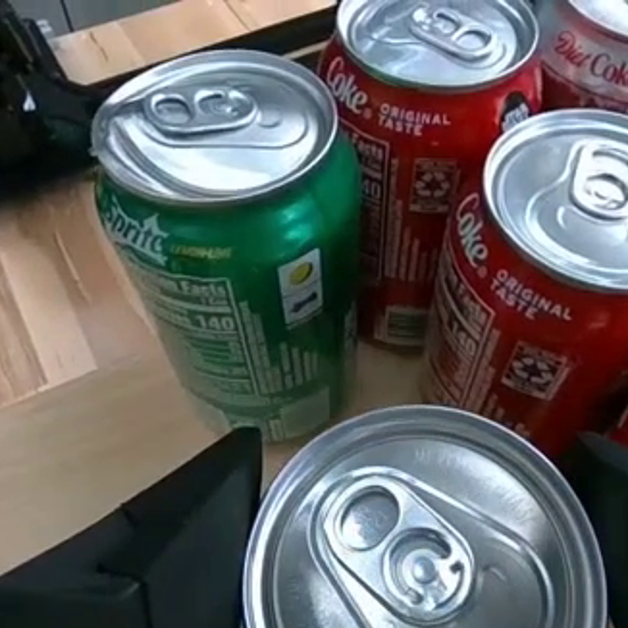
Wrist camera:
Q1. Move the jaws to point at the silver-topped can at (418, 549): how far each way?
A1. 0.3 cm left, 0.6 cm down.

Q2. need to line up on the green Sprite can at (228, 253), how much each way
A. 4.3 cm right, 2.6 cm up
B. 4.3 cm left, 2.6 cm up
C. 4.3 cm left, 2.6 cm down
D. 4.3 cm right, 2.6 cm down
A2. B. 4.3 cm left, 2.6 cm up

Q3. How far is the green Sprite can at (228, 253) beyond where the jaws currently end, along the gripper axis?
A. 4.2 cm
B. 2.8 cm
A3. A. 4.2 cm

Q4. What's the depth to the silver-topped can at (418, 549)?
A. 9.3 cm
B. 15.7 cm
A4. A. 9.3 cm

